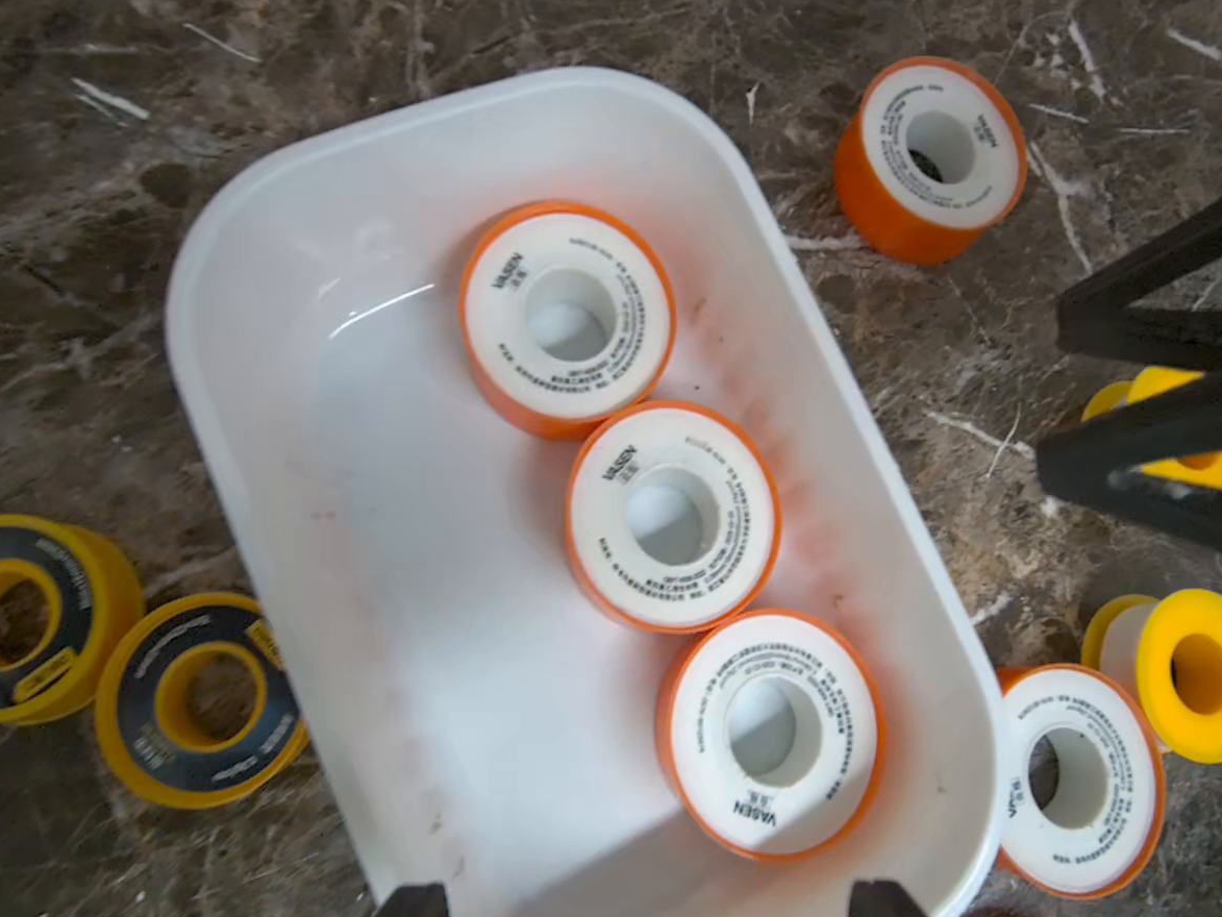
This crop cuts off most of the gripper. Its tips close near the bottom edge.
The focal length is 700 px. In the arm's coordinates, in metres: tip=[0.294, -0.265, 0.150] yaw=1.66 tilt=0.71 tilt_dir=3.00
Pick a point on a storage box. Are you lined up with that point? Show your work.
Storage box: at (399, 501)
Spot straight below the gripper: (566, 780)
Error right in the image ≈ -0.057 m
Error up in the image ≈ 0.084 m
Image right, in the arm's axes = (cos(yaw), sin(yaw)) = (cos(1.66), sin(1.66)) = (-0.089, 0.996)
Image up, in the arm's axes = (-sin(yaw), cos(yaw)) = (-0.996, -0.089)
Move = error right × image right + error up × image up = -0.057 × (-0.089, 0.996) + 0.084 × (-0.996, -0.089) = (-0.079, -0.064) m
New position = tip + move = (0.294, -0.265) + (-0.079, -0.064) = (0.215, -0.329) m
Distance to move = √((-0.079)² + (-0.064)²) = 0.102 m
Lined up (within 0.02 m)? 0.102 ≥ 0.02, so no
